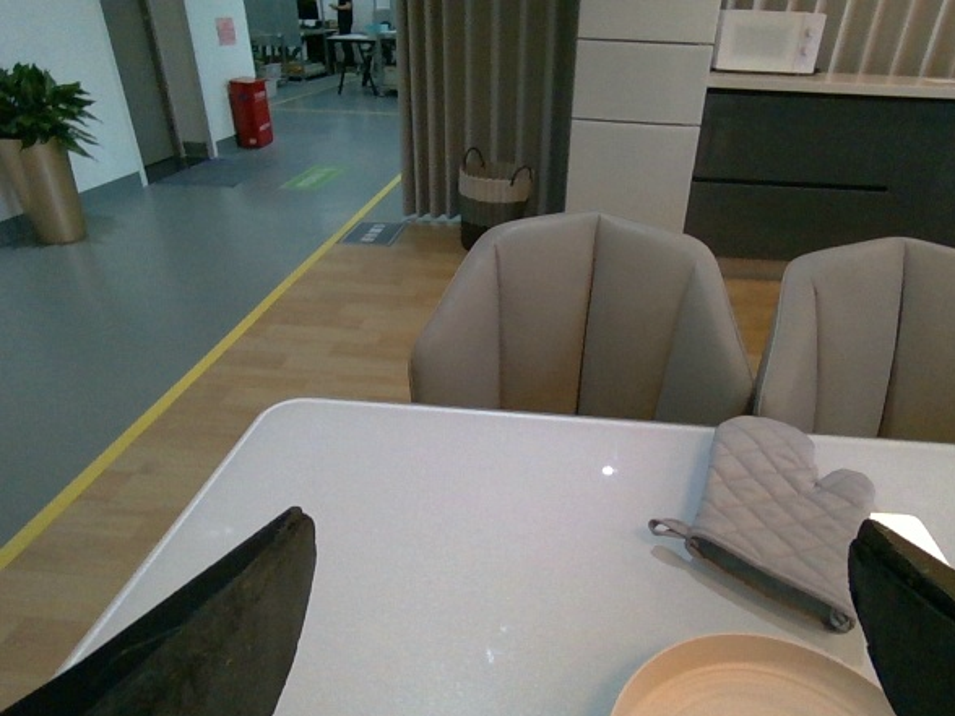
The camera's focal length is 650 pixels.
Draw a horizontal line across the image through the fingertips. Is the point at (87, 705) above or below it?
Below
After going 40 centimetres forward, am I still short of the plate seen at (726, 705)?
No
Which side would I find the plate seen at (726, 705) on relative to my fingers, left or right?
Right
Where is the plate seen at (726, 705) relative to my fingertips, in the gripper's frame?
Right by 13.6 centimetres, then down by 34.0 centimetres, then forward by 20.4 centimetres
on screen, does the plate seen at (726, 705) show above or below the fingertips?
Below
